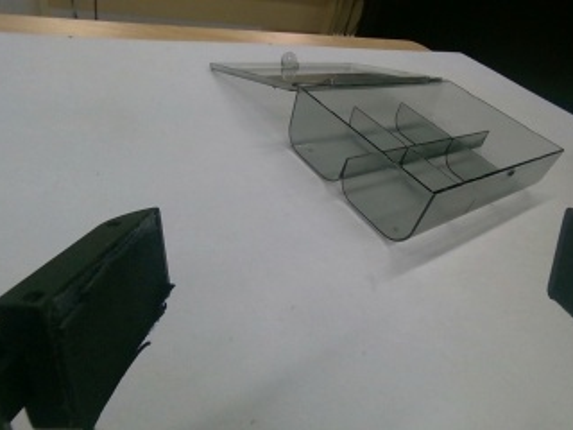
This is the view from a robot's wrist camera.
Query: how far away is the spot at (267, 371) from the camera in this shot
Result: I'd say 154 millimetres.
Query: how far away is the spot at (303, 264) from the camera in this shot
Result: I'd say 201 millimetres.
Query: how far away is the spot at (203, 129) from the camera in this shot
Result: I'd say 277 millimetres.
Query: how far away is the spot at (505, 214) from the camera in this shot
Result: I'd say 285 millimetres.
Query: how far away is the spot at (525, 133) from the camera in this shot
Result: I'd say 309 millimetres.
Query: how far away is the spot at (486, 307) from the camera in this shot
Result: I'd say 206 millimetres.
